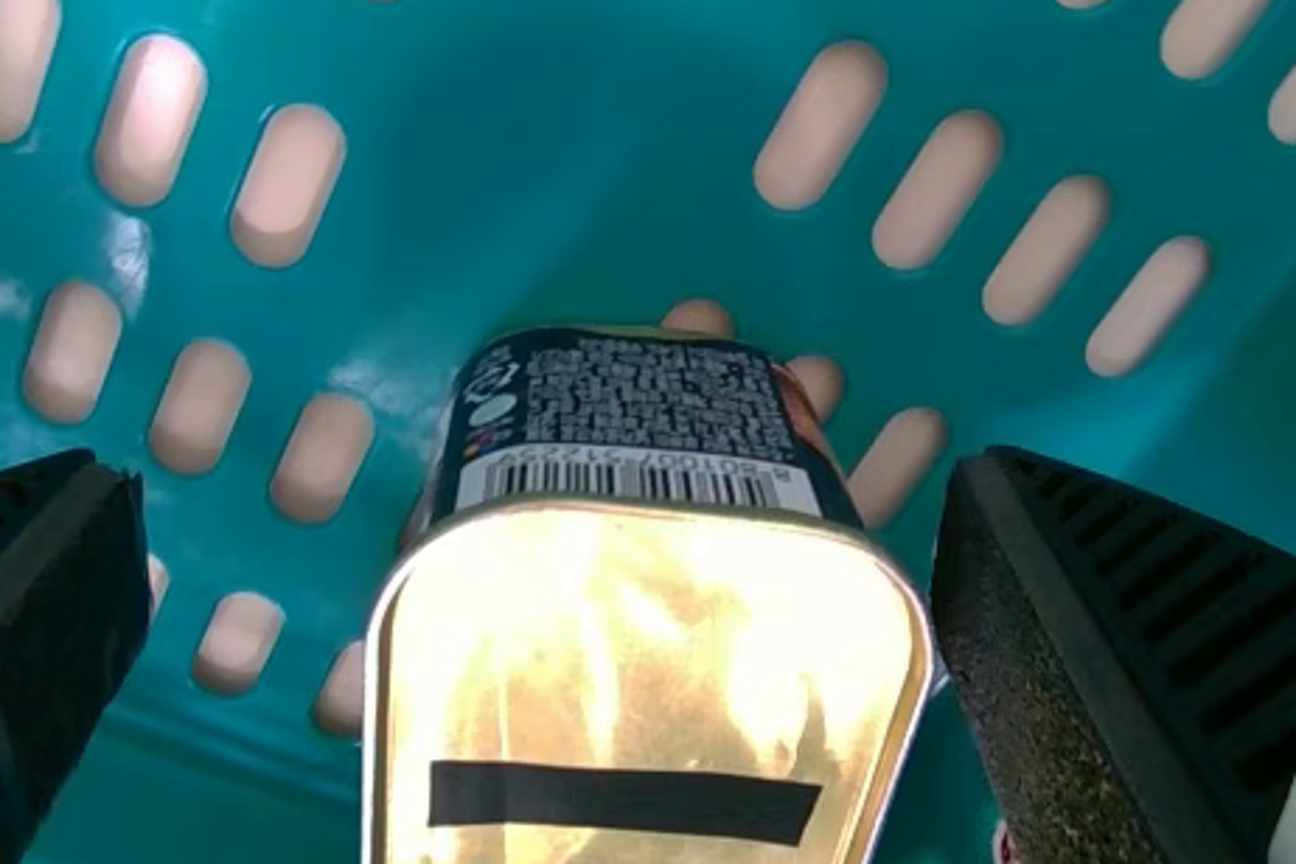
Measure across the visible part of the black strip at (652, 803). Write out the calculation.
Real size ~ 4.1 cm
Edge pixels: (430, 791), (811, 812)
Size in the image = sqrt((811 - 430)**2 + (812 - 791)**2) = 382 px
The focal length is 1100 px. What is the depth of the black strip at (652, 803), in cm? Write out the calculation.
Depth = focal length * real size / size in the image = 1100 * 4.1 / 382 = 11.8 cm
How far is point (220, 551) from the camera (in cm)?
16.1
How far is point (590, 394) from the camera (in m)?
0.122
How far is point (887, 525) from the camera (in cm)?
16.3
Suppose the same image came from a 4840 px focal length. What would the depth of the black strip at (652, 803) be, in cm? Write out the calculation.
Depth = focal length * real size / size in the image = 4840 * 4.1 / 382 = 51.9 cm
